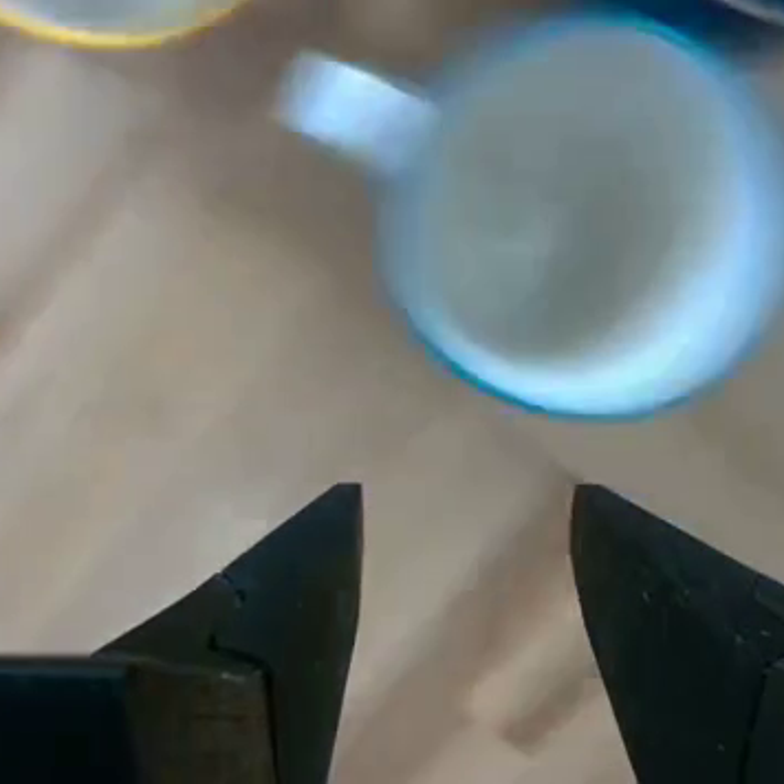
Q1. how far till the fingertips are even with the mug at x=589, y=216
A1. 62 mm

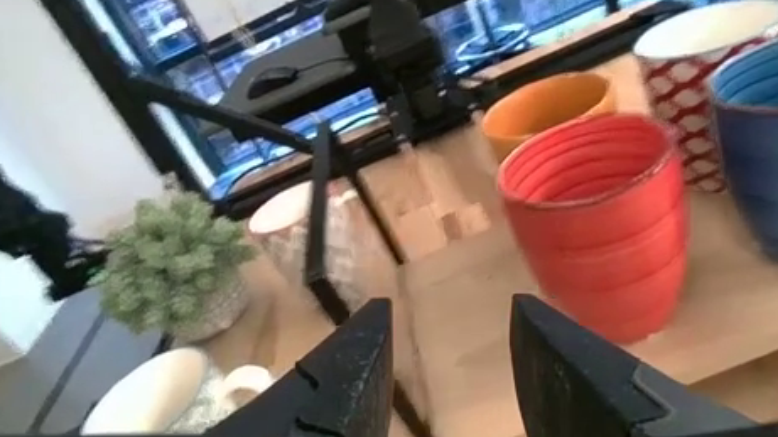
Q2. how far till the fingertips are even with the red-pink mug
A2. 134 mm

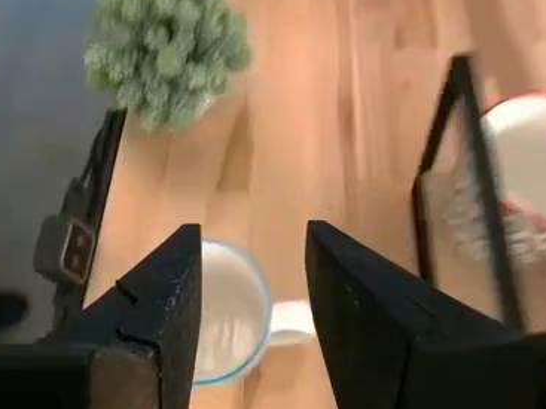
Q3. how far till the fingertips are even with the green spiky plant ball
A3. 291 mm

